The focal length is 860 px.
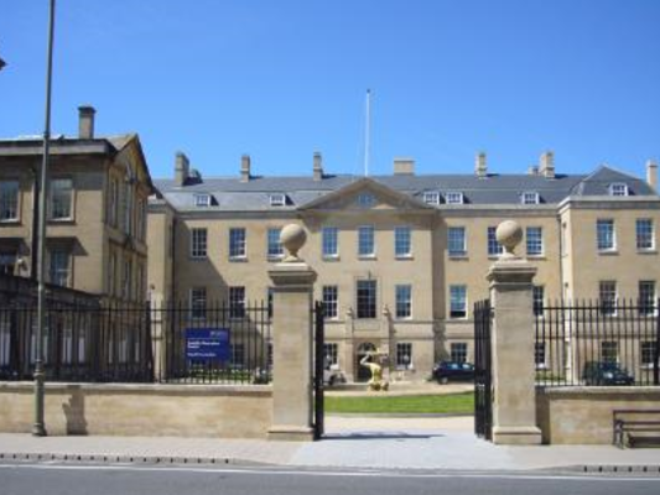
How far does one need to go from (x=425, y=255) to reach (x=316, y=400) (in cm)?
4167

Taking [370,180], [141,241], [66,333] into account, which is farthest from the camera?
[370,180]

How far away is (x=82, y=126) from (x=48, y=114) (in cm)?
2625

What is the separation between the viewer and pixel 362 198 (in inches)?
2310

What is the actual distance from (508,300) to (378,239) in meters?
42.1

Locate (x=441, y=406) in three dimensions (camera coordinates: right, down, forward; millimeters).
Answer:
(3821, 5454, 29523)

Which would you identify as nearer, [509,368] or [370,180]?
[509,368]

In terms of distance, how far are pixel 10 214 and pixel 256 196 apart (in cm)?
2431

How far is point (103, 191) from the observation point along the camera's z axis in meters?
41.0

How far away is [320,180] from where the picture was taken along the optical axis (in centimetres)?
6488

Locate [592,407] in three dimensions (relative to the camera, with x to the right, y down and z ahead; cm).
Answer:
(498, 304, 1633)

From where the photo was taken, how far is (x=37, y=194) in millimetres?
40467

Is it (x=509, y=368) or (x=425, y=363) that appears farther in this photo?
(x=425, y=363)

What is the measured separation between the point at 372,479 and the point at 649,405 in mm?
6545

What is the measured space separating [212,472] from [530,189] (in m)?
51.5

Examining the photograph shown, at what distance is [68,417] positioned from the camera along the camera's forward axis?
57.5ft

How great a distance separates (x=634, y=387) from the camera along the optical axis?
53.4 feet

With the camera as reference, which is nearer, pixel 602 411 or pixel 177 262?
pixel 602 411

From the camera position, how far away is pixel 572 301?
189 feet

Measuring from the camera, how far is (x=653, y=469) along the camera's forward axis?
1360 cm

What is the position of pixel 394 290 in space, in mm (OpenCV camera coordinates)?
(4350, 2885, 58178)

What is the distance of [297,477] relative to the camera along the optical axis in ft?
41.7

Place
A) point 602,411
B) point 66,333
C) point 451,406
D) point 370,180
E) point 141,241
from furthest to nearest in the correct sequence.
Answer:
point 370,180 > point 141,241 > point 66,333 > point 451,406 > point 602,411
